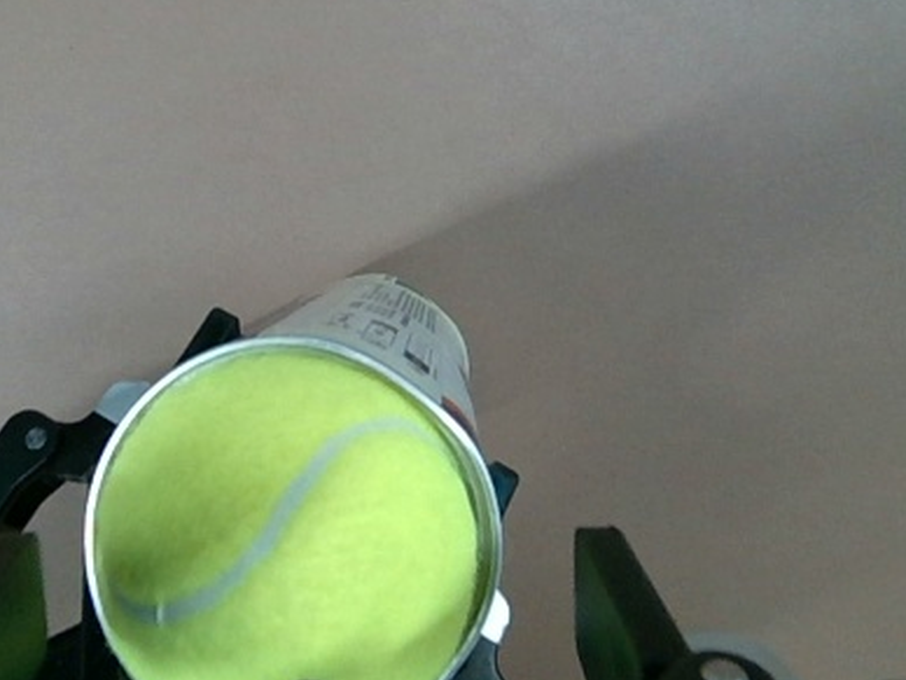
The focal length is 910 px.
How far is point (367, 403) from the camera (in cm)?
15.9
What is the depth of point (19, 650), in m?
0.14
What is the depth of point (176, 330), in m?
0.37
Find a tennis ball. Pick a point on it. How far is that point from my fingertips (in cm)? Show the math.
Where the fingertips would meet: at (310, 545), depth ≈ 16.4 cm
Tennis ball: at (283, 538), depth ≈ 15.2 cm
Ahead = object depth − fingertip depth = 15.2 − 16.4 = -1.2 cm
Right of the fingertips ≈ -0.4 cm
Down from the fingertips ≈ -0.6 cm
Total distance = √(ahead² + right² + down²) = √((-1.2)² + (-0.4)² + (-0.6)²) = 1.4 cm
